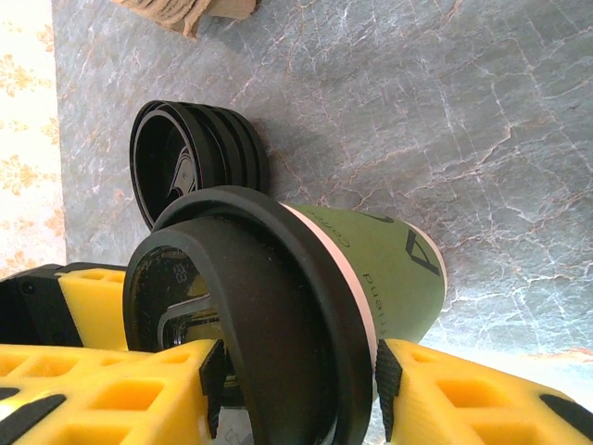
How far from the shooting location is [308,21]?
21.8 cm

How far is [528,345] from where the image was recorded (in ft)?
0.504

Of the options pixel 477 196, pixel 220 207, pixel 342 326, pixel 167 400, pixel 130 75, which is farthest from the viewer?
pixel 130 75

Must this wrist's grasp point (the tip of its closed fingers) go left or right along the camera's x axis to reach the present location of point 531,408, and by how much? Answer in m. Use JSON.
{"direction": "right", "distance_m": 0.037}

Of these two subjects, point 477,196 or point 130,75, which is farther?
point 130,75

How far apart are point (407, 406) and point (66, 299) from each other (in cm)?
15.0

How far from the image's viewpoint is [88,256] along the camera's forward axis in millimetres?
449

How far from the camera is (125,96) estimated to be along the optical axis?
0.366 metres

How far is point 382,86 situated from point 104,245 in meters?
0.367

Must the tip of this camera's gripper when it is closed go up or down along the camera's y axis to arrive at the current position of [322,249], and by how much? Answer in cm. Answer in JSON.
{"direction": "up", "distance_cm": 2.7}

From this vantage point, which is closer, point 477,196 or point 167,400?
point 167,400

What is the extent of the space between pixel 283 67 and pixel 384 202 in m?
0.112

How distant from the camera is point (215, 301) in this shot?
0.265 ft

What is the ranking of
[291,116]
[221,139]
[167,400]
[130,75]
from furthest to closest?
[130,75]
[291,116]
[221,139]
[167,400]

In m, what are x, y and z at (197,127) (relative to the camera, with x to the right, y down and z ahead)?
(-0.055, -0.049, 0.193)

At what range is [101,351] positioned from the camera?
0.329 feet

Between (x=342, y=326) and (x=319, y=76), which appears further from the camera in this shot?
(x=319, y=76)

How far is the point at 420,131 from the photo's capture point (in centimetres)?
17.8

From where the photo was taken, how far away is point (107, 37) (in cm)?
38.5

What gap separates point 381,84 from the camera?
19.0 cm

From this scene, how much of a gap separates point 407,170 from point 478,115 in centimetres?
4.0

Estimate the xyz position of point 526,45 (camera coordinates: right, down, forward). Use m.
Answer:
(0.094, -0.072, 0.148)

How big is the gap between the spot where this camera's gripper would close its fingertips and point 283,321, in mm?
16

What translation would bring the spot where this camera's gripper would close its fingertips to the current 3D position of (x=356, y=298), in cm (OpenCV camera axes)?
(1.4, -1.5, -0.1)

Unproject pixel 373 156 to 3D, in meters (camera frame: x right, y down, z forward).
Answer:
(0.040, -0.034, 0.195)

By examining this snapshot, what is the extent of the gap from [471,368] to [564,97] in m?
0.125

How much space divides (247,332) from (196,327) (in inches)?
1.85
